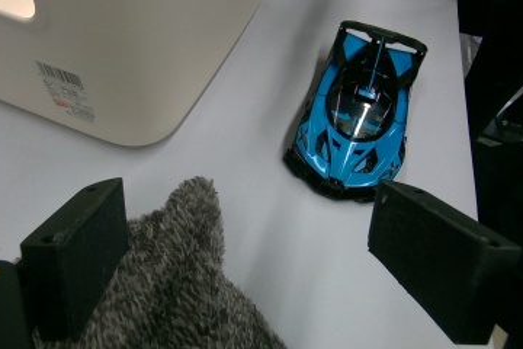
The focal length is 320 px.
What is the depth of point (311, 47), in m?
0.284
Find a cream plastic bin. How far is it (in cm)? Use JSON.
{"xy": [106, 64], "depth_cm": 14.1}
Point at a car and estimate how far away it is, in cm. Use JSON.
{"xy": [343, 156], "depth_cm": 19.1}
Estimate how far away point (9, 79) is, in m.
0.182
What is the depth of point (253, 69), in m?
0.261
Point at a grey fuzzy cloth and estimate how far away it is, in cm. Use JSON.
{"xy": [172, 306], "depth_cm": 11.5}
